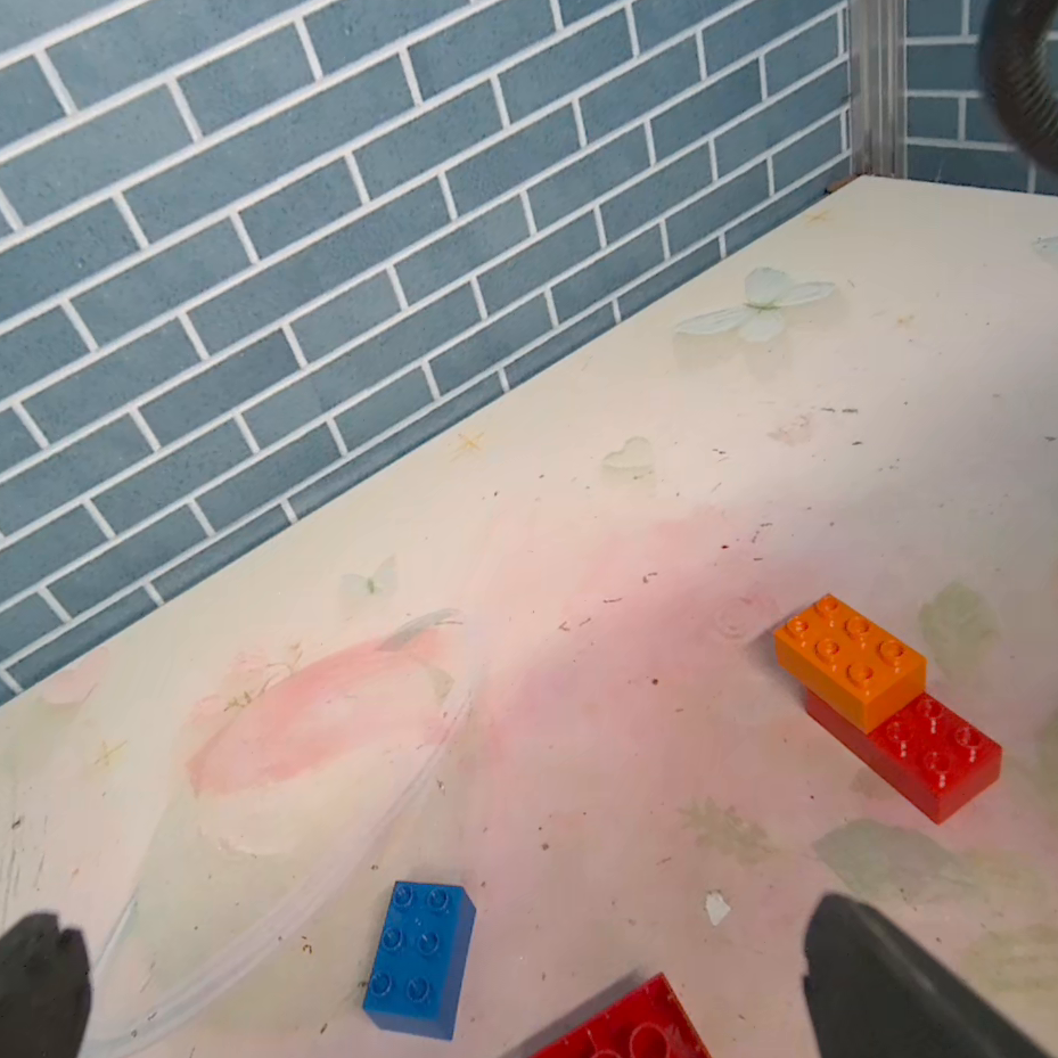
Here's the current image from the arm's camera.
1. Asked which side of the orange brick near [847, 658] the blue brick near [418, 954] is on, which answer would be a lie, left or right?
right
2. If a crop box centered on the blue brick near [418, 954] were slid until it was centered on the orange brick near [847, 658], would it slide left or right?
right
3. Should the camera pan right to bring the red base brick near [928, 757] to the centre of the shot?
yes
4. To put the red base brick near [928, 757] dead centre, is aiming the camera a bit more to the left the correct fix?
no
